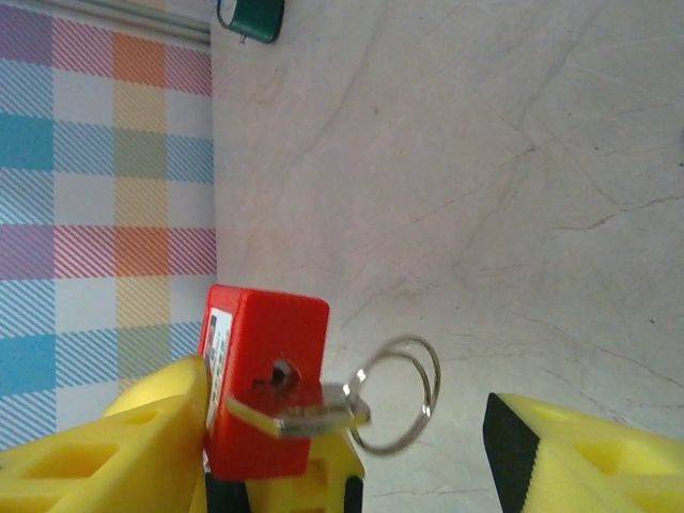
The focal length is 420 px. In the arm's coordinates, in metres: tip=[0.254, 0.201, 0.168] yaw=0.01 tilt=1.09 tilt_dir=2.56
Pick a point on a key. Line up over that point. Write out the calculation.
Key: at (305, 412)
Going straight down, the gripper lands at: (343, 416)
Error right in the image: about 0.013 m, ignoring height (the point only appears left of the landing spot because of the viewpoint)
Error up in the image: about 0.007 m
Image right, in the arm's axes = (cos(yaw), sin(yaw)) = (cos(0.01), sin(0.01)) = (1.000, 0.010)
Image up, in the arm's axes = (-sin(yaw), cos(yaw)) = (-0.010, 1.000)
Move = error right * image right + error up * image up = 0.013 * (1.000, 0.010) + 0.007 * (-0.010, 1.000) = (0.013, 0.007) m
Goal = tip + move = (0.254, 0.201) + (0.013, 0.007) = (0.267, 0.208) m
Length of the move = sqrt(0.013^2 + 0.007^2) = 0.015 m
Lined up before the move (within 0.02 m)? 0.015 < 0.02, so yes
